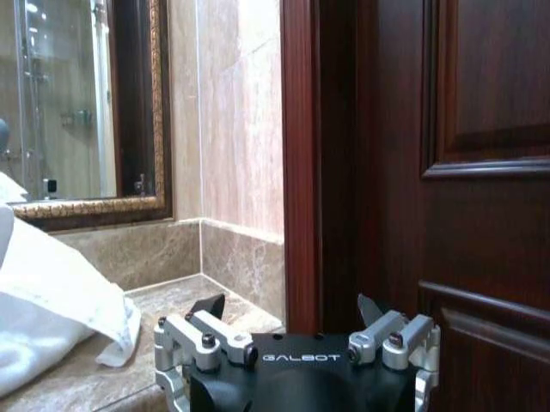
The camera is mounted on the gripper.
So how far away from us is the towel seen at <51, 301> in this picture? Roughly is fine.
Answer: 41 cm
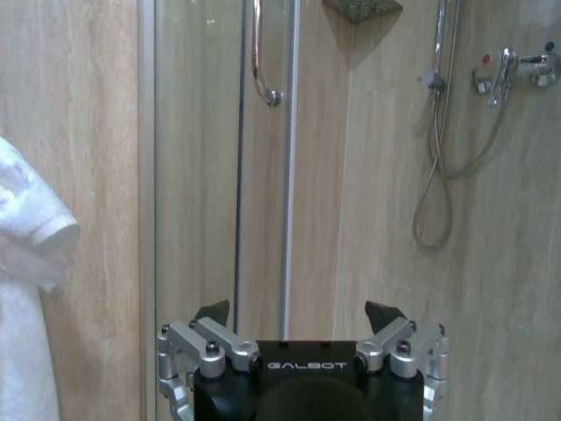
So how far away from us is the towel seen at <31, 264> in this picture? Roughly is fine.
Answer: 47 cm
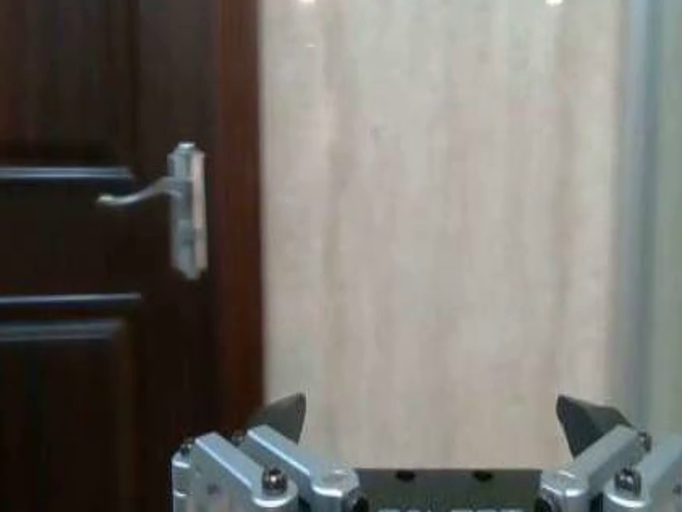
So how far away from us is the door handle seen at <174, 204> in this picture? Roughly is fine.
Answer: 80 cm
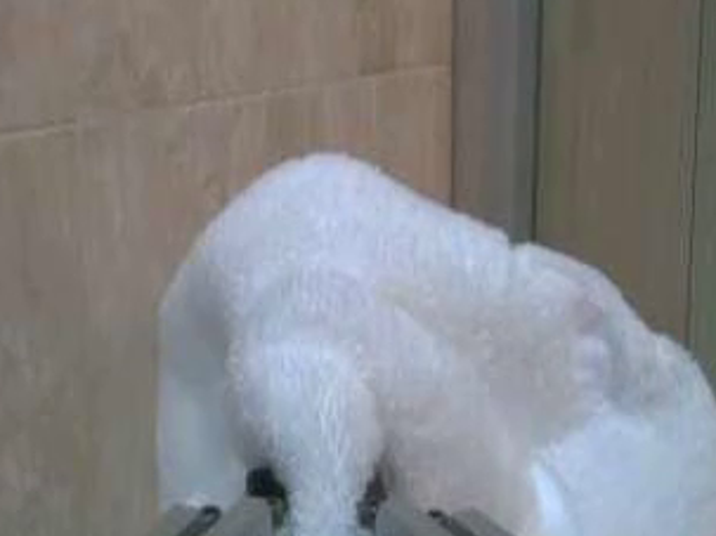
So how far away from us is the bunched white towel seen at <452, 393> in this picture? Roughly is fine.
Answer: 21 cm
